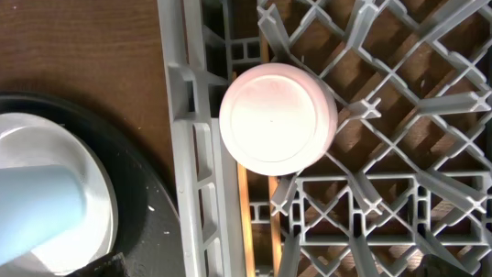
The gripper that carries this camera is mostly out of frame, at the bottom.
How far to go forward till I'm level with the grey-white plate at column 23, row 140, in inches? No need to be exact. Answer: 8in from the fingertips.
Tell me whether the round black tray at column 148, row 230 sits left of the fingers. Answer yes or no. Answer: yes
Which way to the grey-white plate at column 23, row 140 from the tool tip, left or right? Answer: For the grey-white plate at column 23, row 140, it's left.
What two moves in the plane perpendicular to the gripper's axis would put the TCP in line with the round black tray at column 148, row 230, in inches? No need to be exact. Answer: Move 5in left and 4in down.
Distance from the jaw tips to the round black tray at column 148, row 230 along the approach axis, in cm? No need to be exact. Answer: Approx. 16cm.
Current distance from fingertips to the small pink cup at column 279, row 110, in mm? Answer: 82mm from the fingertips.
